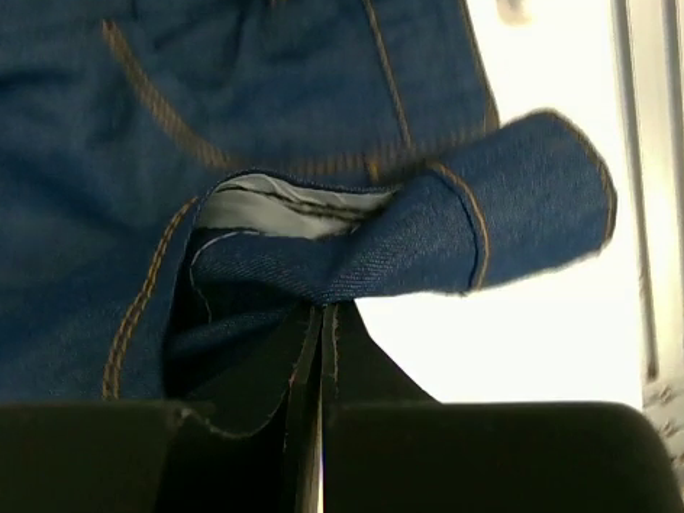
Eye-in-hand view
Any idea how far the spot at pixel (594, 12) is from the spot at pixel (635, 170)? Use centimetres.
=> Around 9.2 centimetres.
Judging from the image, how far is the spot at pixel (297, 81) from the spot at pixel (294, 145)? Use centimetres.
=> approx 2.9 centimetres
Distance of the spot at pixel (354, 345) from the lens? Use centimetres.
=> The camera is 10.2 centimetres from the spot at pixel (354, 345).
